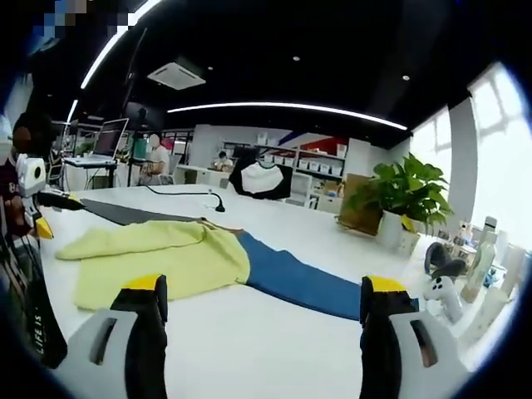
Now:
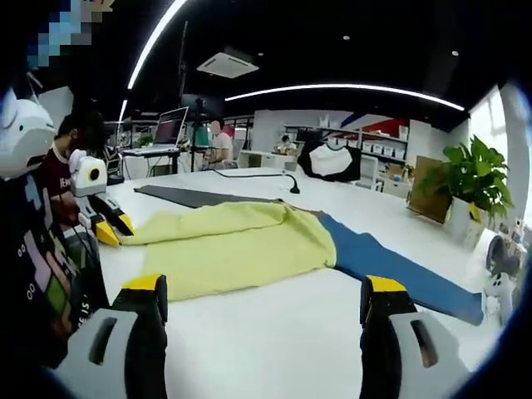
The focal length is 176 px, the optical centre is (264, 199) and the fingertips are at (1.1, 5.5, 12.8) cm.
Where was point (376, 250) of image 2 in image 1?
[294, 266]
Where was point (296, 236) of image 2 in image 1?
[212, 254]
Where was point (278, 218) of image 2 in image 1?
[197, 237]
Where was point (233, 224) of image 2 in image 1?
[155, 242]
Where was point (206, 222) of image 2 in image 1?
[131, 240]
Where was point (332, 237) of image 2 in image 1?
[248, 254]
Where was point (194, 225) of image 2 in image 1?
[120, 243]
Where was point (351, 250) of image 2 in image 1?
[265, 267]
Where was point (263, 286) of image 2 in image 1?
[177, 301]
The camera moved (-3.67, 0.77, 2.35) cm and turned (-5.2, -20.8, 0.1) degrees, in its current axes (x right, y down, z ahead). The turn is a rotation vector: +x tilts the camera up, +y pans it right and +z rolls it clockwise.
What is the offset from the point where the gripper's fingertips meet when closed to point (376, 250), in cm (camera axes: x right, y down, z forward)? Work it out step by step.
In image 1: (294, 266)
Lens distortion: too large to triangulate
Depth by eye: about 26.1 cm
Right of the camera: about 20.4 cm
Down from the camera: about 9.4 cm
From the fingertips = (right, down, depth) - fingertips = (20.4, 9.4, 26.1) - (1.1, 5.5, 12.8) = (19.3, 3.9, 13.3) cm
Between the fingers? no
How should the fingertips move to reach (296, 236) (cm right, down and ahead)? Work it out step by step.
In image 1: (212, 254)
Lens distortion: too large to triangulate
Depth by eye: about 30.8 cm
Right of the camera: about 5.8 cm
Down from the camera: about 6.8 cm
From the fingertips = (right, down, depth) - fingertips = (5.8, 6.8, 30.8) - (1.1, 5.5, 12.8) = (4.7, 1.3, 18.0) cm
Between the fingers? no
